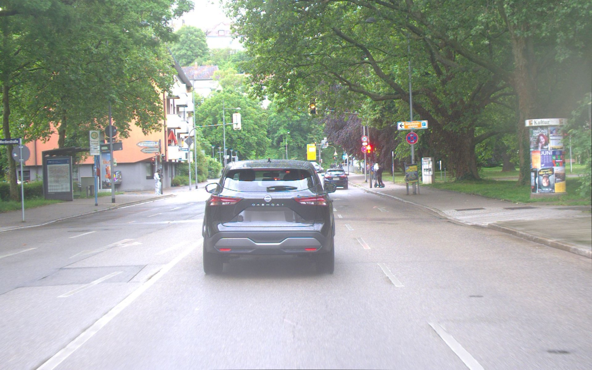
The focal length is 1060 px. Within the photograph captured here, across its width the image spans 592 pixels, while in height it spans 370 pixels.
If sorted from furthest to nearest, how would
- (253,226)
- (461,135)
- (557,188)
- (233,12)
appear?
(461,135), (233,12), (557,188), (253,226)

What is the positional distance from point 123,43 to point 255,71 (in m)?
19.1

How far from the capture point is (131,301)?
470 inches

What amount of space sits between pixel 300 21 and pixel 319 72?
15.2 m

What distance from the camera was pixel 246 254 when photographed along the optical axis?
13.6 metres

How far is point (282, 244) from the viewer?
13.6 m

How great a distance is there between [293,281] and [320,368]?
598 cm

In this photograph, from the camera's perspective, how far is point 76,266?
1655 centimetres

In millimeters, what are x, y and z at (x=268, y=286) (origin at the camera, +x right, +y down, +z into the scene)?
(-333, 1348, 13557)

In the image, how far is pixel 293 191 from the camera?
44.9 ft

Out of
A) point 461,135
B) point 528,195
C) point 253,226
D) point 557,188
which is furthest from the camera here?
point 461,135

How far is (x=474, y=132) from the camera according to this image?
6233 cm

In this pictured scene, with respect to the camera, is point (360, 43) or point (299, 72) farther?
point (299, 72)

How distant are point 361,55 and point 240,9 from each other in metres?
8.60

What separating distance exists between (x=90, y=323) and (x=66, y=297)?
2232mm

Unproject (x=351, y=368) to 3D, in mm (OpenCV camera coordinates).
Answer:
(439, 1435, 8139)

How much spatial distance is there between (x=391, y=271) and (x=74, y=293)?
187 inches

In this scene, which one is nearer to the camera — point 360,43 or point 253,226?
point 253,226

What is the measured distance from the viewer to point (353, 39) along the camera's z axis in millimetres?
62656

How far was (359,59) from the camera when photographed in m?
60.6

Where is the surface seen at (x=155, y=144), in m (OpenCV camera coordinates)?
(-9.77, -2.59, 74.64)

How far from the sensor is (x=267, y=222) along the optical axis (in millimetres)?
13641
